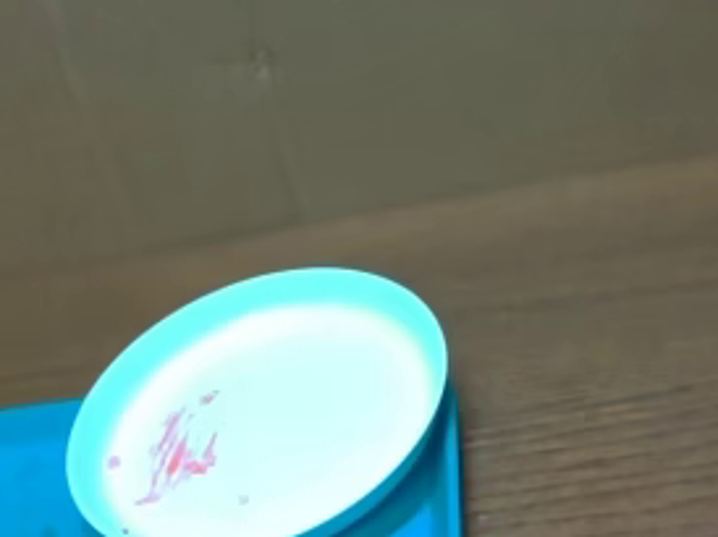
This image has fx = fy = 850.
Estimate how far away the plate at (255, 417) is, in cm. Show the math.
Physical size: about 18.0 cm
Edge pixels: (79, 508), (438, 329)
Size in the image = sqrt((438 - 79)^2 + (508 - 329)^2) = 401 px
Distance = focal length * physical size / size in the image = 850 * 18.0 / 401 = 38.2 cm
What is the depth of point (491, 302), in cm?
47.5
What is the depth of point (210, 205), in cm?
66.0
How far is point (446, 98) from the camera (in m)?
0.591
